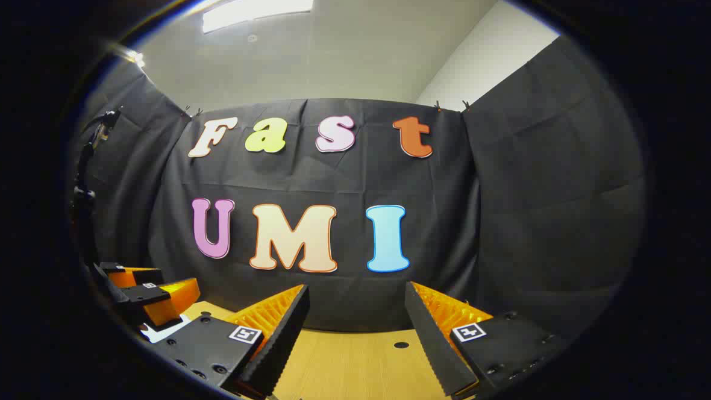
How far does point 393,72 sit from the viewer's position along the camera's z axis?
1.70 meters

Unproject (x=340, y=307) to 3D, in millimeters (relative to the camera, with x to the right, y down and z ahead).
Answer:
(-64, 495, 666)

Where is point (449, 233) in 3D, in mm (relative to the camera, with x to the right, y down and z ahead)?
(415, 168, 763)

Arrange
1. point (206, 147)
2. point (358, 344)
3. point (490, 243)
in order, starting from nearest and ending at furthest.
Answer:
point (358, 344) → point (490, 243) → point (206, 147)

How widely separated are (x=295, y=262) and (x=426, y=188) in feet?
2.19

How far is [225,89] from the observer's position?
1721 mm

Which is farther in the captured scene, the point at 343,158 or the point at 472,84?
the point at 472,84

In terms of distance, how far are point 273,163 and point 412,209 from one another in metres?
0.67

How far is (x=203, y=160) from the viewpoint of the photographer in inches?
31.46

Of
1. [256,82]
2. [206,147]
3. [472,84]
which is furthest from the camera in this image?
[256,82]

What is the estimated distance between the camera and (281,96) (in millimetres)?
2106

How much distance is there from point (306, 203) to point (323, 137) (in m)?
0.38

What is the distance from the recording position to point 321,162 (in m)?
0.85

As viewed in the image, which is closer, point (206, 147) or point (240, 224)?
point (240, 224)

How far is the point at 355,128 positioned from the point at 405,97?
6.032 feet

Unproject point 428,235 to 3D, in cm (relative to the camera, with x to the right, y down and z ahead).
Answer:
(30.7, 16.8, 75.4)

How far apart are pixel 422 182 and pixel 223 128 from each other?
116.6 centimetres

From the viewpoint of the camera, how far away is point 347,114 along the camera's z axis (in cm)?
93.6

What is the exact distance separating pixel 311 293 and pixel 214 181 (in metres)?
0.75

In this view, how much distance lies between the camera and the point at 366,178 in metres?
0.84

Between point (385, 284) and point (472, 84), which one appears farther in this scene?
point (472, 84)

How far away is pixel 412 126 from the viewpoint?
0.92m

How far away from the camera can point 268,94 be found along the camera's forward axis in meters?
2.04
